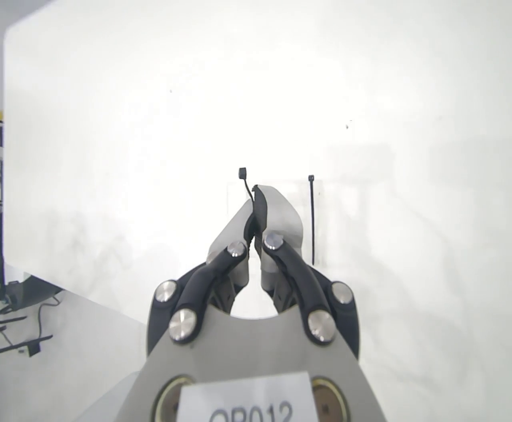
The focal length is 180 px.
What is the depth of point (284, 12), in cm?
19.9
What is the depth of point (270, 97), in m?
0.209
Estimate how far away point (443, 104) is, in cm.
15.1
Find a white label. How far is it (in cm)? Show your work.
Location: (276, 397)
Endpoints: (180, 396), (313, 396)
Size in the image = 313 - 180 = 133 px
Actual size ≈ 3.3 cm
Depth = focal length * actual size / size in the image = 180 * 3.3 / 133 = 4.5 cm
